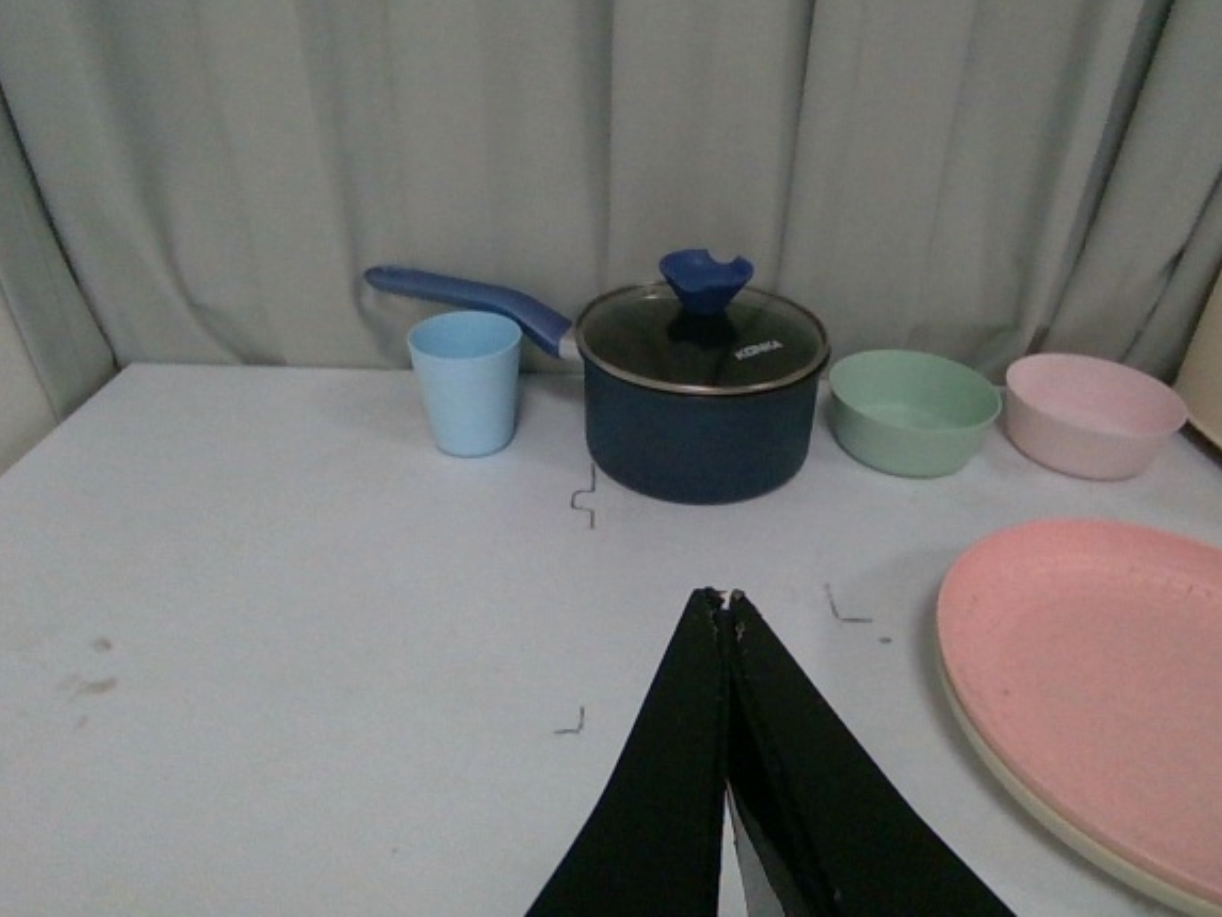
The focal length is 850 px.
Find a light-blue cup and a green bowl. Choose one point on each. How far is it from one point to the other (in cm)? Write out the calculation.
Light-blue cup: pixel (461, 374), depth ≈ 55.8 cm
Green bowl: pixel (926, 436), depth ≈ 56.4 cm
Offset in the image plane ≈ 30.9 cm
Depth offset = 56.4 - 55.8 = 0.6 cm
Distance = sqrt(offset in the image plane^2 + depth offset^2) = sqrt(30.9^2 + 0.6^2) = 30.9 cm
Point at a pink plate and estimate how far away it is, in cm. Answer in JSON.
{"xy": [1124, 662], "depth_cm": 42.8}
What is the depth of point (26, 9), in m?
0.53
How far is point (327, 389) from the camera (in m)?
0.68
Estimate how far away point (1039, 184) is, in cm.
59.4
